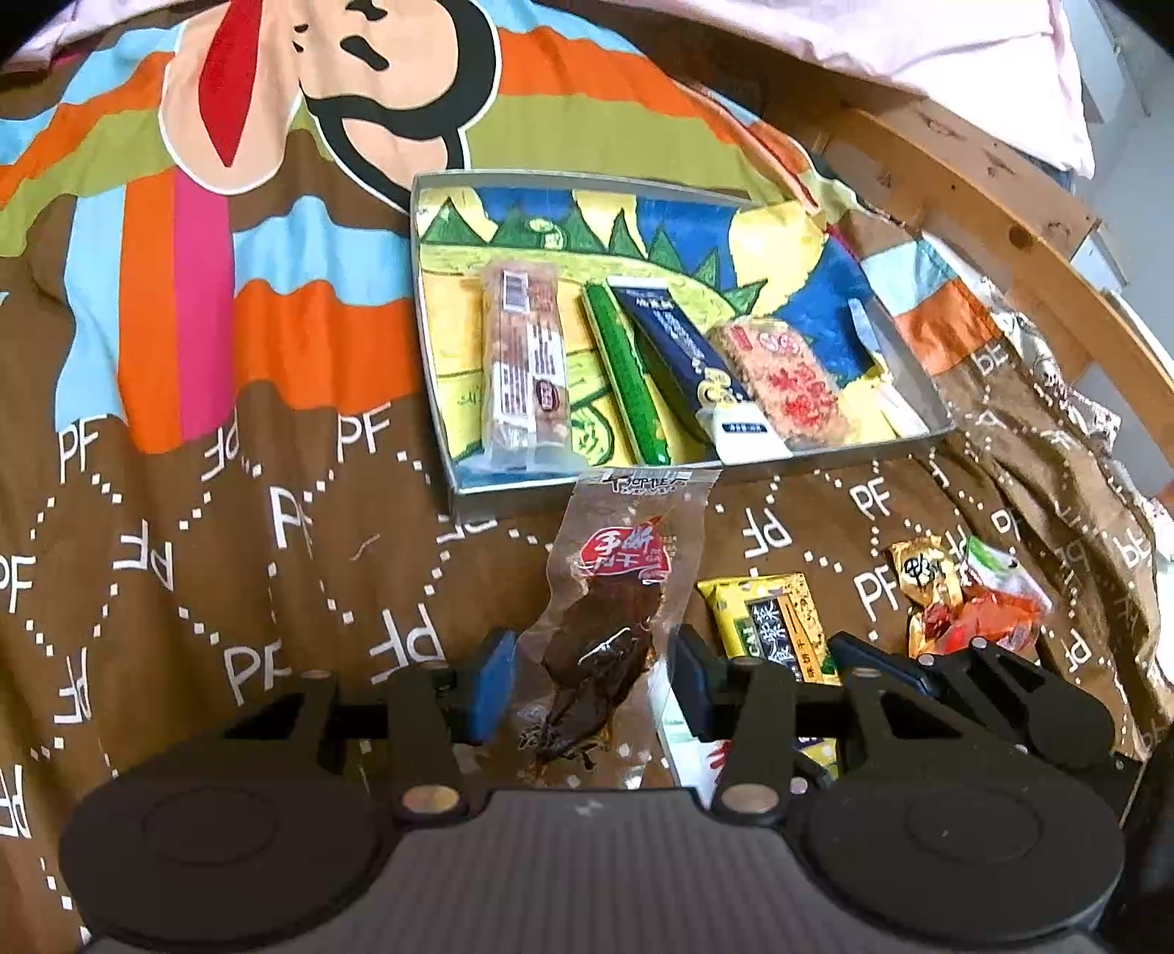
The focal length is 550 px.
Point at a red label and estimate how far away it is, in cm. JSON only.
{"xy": [613, 551], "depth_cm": 16.8}
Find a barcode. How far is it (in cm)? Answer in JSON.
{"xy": [515, 289], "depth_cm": 27.4}
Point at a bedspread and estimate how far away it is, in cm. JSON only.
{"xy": [221, 478], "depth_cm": 19.6}
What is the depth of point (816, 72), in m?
0.51
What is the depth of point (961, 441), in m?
0.35
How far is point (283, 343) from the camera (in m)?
0.22
